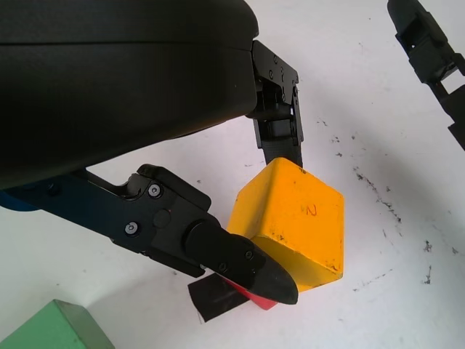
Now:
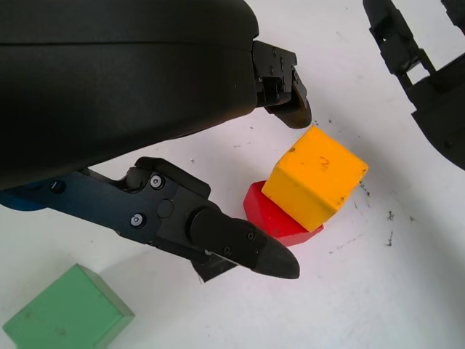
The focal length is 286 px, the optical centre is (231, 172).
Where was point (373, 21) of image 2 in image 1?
[400, 26]
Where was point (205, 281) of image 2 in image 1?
[205, 320]
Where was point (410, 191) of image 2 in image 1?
[451, 217]
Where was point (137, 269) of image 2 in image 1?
[130, 303]
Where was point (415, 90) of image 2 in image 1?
[452, 100]
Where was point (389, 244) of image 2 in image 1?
[428, 281]
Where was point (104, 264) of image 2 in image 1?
[94, 296]
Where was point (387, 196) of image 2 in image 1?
[423, 223]
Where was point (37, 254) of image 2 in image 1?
[23, 283]
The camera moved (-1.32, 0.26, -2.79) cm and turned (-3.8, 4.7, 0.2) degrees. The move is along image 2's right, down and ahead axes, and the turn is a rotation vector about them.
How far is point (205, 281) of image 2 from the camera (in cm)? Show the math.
Match in image 1: (205, 320)
Lens distortion: small
Without the rotation = (205, 320) rotated by (3.8, -4.7, -0.2) degrees = (183, 298)
Parallax in x = 183 − 205 = -22 px
Pixels from centre = 183 − 231 = -48 px
Depth = (focal length × move right − pixels from centre × move ahead) / parallax = (286 × (-1.32) − (-48) × (-2.79)) / (-22) = (-377.52 − 133.92) / (-22) = -511.44 / (-22) = 23.2 cm
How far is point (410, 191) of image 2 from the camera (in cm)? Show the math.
Match in image 1: (451, 217)
Lens distortion: small
Without the rotation = (451, 217) rotated by (3.8, -4.7, -0.2) degrees = (414, 195)
Parallax in x = 414 − 410 = 4 px, too small to triangulate
Depth by eye ≈ 30.5 cm
